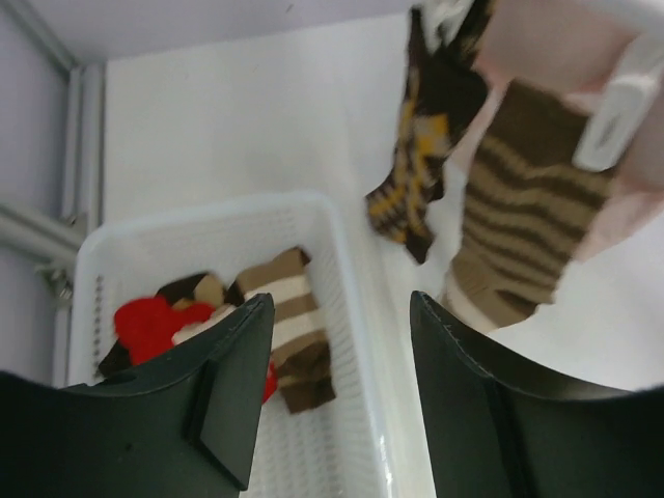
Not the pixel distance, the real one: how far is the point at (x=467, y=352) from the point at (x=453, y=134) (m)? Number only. 0.213
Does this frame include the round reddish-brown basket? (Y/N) N.
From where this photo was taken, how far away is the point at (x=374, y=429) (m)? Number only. 0.341
